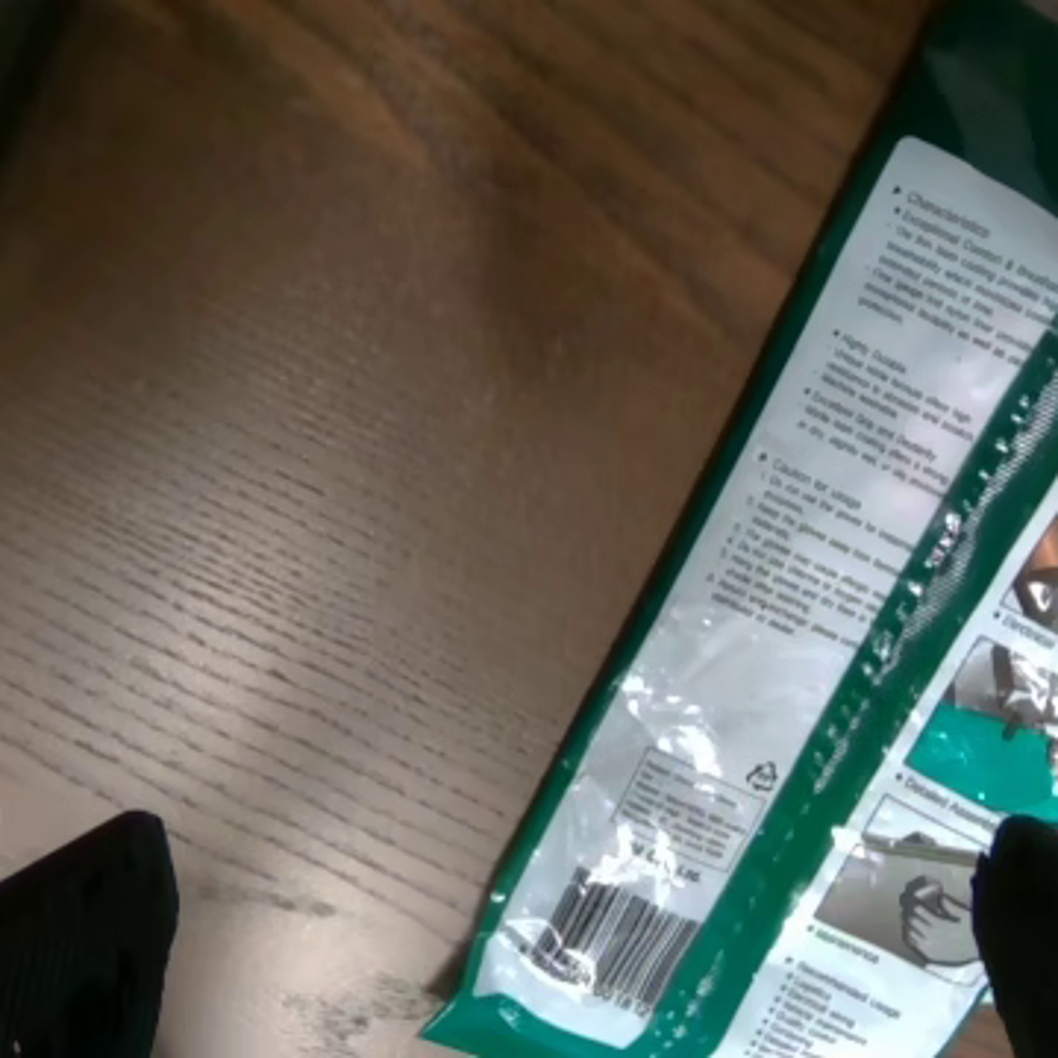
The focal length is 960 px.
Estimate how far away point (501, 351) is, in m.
0.23
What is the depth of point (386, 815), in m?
0.25
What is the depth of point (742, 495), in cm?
23.1
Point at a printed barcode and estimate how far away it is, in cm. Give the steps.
Pixel: (615, 941)
Opposite edges: (551, 914), (670, 972)
Span in pixels = sqrt((670 - 551)^2 + (972 - 914)^2) = 132 px
Actual span ≈ 3.6 cm
Depth = focal length * actual span / span in pixels = 960 * 3.6 / 132 = 26.2 cm
